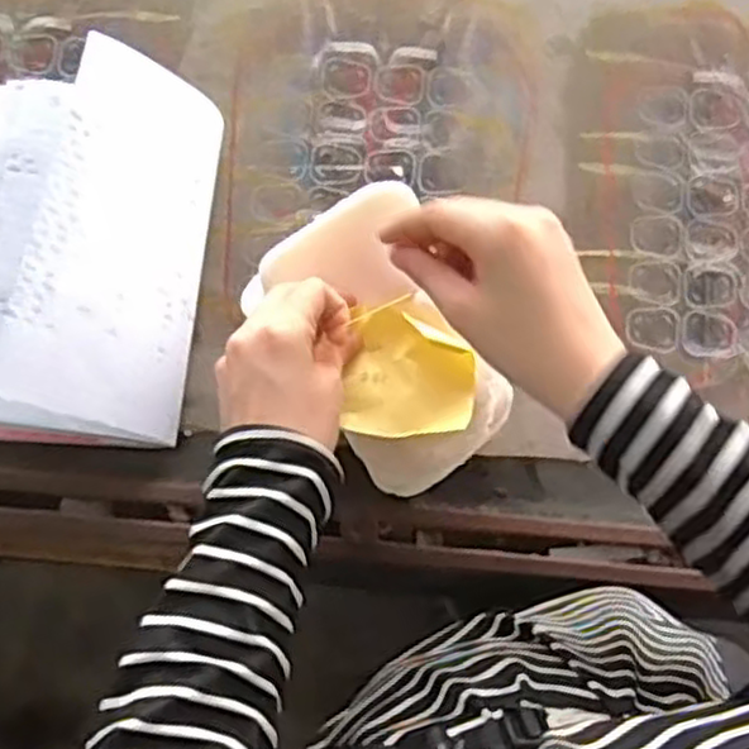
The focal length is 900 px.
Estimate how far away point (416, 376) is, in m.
0.489
